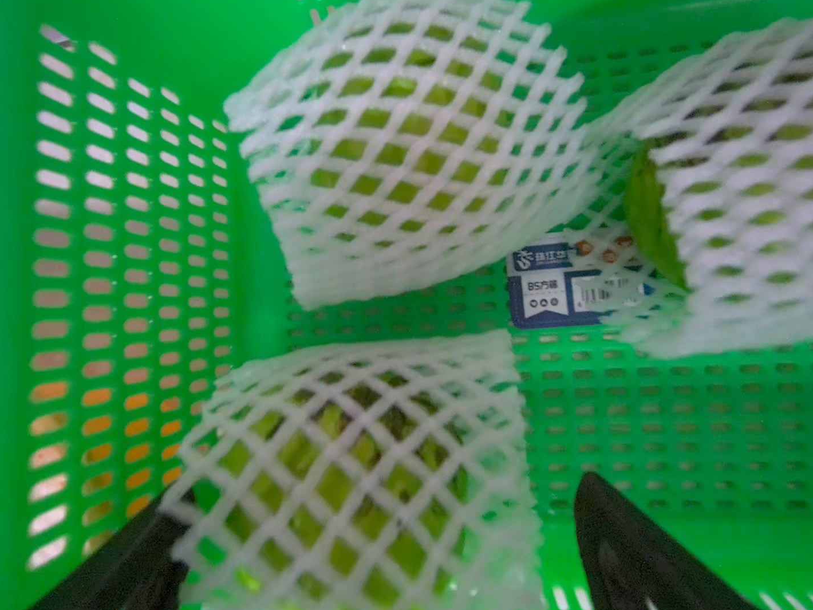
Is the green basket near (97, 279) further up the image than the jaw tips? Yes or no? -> yes
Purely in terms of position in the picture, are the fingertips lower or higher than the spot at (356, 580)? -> higher
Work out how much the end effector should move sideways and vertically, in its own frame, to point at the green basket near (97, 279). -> left by 0.084 meters; up by 0.039 meters
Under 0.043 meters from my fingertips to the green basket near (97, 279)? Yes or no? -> no
